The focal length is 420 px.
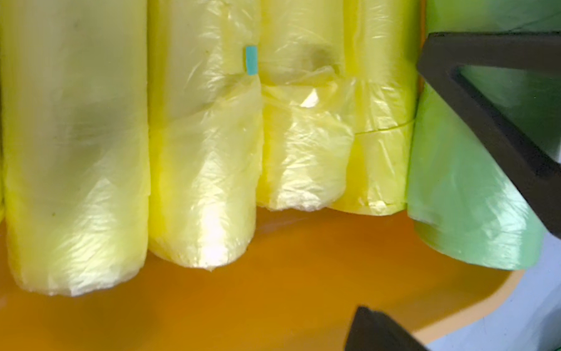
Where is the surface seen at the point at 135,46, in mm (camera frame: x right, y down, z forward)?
(-44, -37, 122)

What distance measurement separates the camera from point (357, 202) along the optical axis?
21.6cm

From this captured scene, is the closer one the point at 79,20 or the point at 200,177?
the point at 79,20

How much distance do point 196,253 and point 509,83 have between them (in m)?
0.138

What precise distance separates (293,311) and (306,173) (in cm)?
5.8

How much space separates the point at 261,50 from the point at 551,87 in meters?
0.112

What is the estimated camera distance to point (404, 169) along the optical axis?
22.7cm

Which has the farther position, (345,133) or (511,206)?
(511,206)

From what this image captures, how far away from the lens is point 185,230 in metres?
0.152

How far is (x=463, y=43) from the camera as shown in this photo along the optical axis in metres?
0.191

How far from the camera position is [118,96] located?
0.120 m

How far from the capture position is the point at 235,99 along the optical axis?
14.8 cm

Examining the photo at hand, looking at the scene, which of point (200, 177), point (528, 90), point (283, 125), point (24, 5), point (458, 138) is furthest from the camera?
point (458, 138)

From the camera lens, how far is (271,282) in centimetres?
21.3

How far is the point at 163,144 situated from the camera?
0.463 feet

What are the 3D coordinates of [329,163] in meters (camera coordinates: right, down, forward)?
(0.018, -0.006, 0.184)

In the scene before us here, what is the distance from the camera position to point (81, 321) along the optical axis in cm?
16.3

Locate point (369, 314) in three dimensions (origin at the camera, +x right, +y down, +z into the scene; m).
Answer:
(0.017, 0.027, 0.105)

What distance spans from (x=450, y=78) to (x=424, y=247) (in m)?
0.098

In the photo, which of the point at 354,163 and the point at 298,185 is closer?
the point at 298,185

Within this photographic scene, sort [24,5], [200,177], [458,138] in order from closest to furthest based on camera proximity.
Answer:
1. [24,5]
2. [200,177]
3. [458,138]

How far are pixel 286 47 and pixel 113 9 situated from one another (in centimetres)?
7.3

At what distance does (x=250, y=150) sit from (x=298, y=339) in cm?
7.4
